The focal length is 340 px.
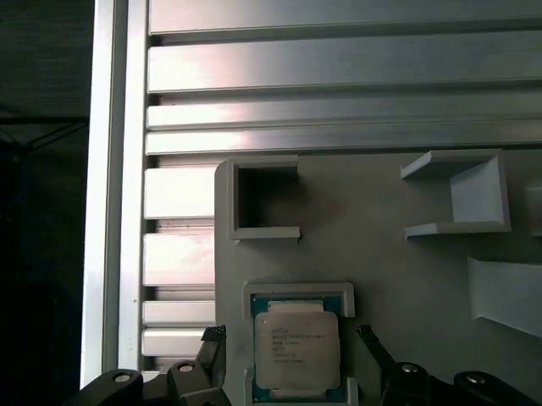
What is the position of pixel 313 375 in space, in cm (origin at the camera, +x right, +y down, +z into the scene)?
(2.2, 8.5, 16.7)

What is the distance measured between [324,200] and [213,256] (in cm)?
7.3

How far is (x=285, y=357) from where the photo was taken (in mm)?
169

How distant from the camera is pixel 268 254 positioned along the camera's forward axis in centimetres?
19.0

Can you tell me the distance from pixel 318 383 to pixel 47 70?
137.6 centimetres

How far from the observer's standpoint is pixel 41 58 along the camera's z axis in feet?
3.783

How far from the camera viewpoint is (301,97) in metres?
0.208

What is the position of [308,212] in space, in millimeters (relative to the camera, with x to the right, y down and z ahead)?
(22, 4, 192)

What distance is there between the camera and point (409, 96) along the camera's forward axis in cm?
20.4

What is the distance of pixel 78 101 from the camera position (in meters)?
1.127

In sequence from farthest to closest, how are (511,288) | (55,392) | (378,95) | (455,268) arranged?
(55,392) > (378,95) > (455,268) > (511,288)

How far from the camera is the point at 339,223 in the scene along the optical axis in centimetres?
19.0

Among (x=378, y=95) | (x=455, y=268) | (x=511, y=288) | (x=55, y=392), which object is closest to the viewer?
(x=511, y=288)

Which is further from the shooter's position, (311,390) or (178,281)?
(178,281)

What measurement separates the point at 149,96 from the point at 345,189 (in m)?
0.136

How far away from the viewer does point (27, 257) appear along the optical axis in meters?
1.065

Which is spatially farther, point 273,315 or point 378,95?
point 378,95

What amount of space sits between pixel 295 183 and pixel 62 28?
1363 mm

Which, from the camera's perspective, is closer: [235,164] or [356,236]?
[235,164]

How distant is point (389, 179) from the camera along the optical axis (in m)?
0.192

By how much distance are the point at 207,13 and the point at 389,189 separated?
0.523ft

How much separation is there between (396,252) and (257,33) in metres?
0.160

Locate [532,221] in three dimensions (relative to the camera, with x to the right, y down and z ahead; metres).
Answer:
(0.145, 0.008, 0.183)
